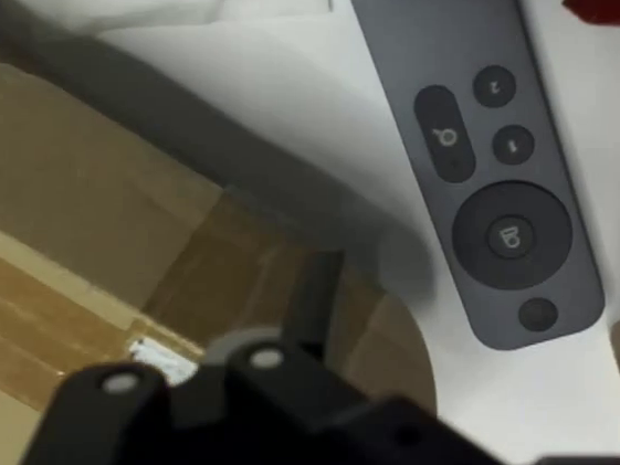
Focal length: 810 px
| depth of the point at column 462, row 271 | 27 cm |
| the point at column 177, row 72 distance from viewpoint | 26 cm |
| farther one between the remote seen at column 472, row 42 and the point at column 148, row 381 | the remote seen at column 472, row 42 |
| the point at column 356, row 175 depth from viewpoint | 27 cm |
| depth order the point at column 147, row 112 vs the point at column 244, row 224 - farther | the point at column 147, row 112 |
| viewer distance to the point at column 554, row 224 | 25 cm |
